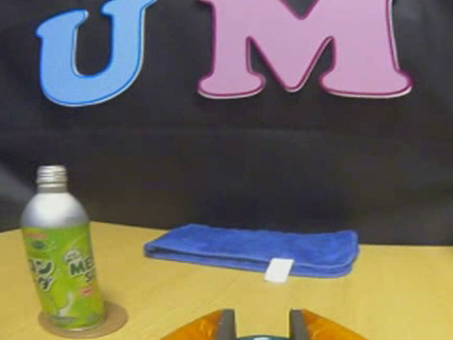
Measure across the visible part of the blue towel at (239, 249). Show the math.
Real span ~ 34.1 cm
Opposite edges: (145, 246), (355, 254)
Apparent span = sqrt((355 - 145)**2 + (254 - 246)**2) = 210 px
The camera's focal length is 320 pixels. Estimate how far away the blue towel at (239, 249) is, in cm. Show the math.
Distance = focal length * real span / apparent span = 320 * 34.1 / 210 = 52.0 cm
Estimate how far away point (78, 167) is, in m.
0.634
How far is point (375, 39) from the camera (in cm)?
42.9
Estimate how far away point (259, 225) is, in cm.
61.2
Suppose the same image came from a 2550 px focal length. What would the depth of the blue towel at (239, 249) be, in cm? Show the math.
Distance = focal length * real span / apparent span = 2550 * 34.1 / 210 = 414.1 cm
